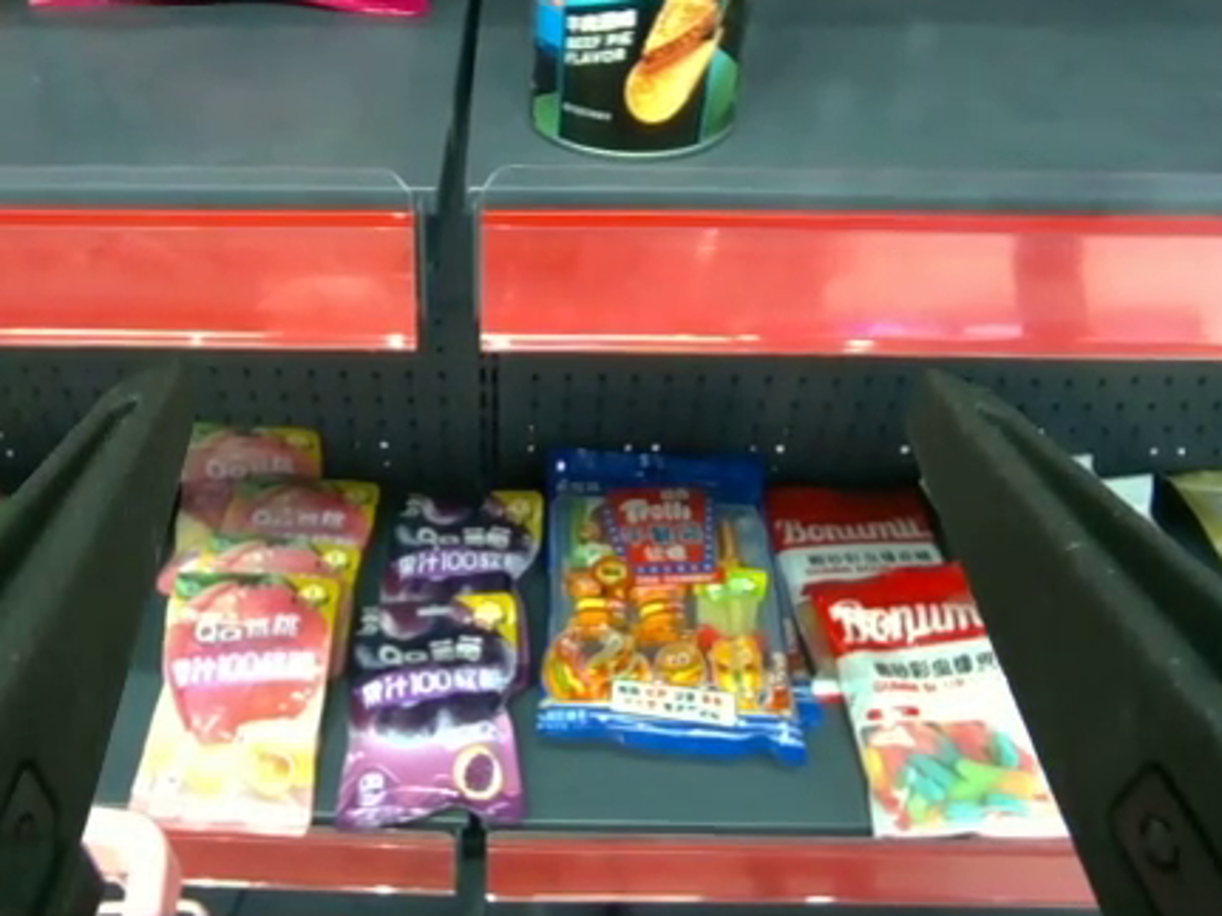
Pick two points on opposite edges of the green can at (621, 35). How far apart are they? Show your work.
Physical size ≈ 5.9 cm
Edges: (534, 35), (741, 35)
Apparent size = 741 − 534 = 207 px
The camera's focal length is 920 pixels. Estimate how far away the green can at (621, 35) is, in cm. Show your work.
Distance = focal length × physical size ÷ apparent size = 920 × 5.9 ÷ 207 = 26.2 cm
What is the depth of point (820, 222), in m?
0.247
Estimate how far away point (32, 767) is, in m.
0.079
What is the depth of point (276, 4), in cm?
38.5
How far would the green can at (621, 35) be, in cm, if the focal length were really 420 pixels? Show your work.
Distance = focal length × physical size ÷ apparent size = 420 × 5.9 ÷ 207 = 12.0 cm
